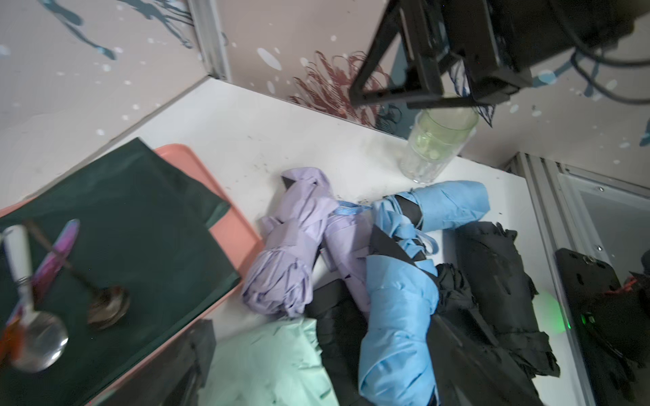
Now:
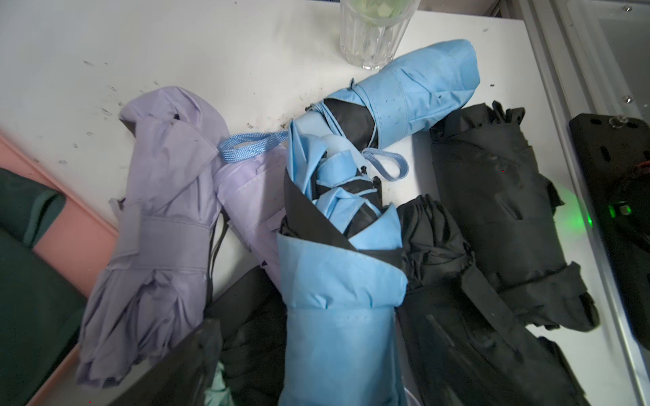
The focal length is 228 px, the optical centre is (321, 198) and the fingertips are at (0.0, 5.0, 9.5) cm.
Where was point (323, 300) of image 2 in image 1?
[399, 285]
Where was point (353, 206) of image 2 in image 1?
[416, 249]
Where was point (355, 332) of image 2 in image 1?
[414, 304]
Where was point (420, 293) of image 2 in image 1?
[443, 315]
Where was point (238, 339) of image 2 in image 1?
[327, 315]
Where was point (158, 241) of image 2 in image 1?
[301, 243]
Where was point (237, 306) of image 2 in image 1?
[328, 296]
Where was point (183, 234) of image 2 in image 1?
[310, 245]
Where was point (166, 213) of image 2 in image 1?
[305, 231]
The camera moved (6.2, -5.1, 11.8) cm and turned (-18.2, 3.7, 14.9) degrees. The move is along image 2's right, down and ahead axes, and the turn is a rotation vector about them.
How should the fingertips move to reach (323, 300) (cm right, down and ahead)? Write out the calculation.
Match in image 1: (399, 285)
Lens distortion: small
Without the rotation = (399, 285) rotated by (18.2, -3.7, -14.9) degrees = (389, 189)
Shift in y = 189 - 300 = -111 px
Pixels from centre = 189 - 198 = -9 px
Depth = (focal length * move down - pixels from centre * move ahead) / shift = (228 * (-5.1) - (-9) * 11.8) / (-111) = (-1162.8 - (-106.2)) / (-111) = -1056.6 / (-111) = 9.5 cm
Right of the camera: about 0.1 cm
Down from the camera: about 4.0 cm
From the fingertips = (right, down, depth) - fingertips = (0.1, 4.0, 9.5) - (0.0, 5.0, 9.5) = (0.1, -1.0, 0.0) cm
Would the fingertips close on that exact spot? yes
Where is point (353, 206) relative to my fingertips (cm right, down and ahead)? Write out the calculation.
Match in image 1: (416, 249)
Lens distortion: small, but non-square pixels can throw off triangulation
Estimated depth: about 11.0 cm
Right of the camera = (x - centre x) * depth / focal length = (353 - 321) * 11.0 / 228 = 1.5 cm
Down from the camera = (y - centre y) * depth / focal length = (206 - 198) * 11.0 / 228 = 0.4 cm
From the fingertips = (right, down, depth) - fingertips = (1.5, 0.4, 11.0) - (0.0, 5.0, 9.5) = (1.5, -4.6, 1.5) cm
Would the fingertips close on that exact spot? no
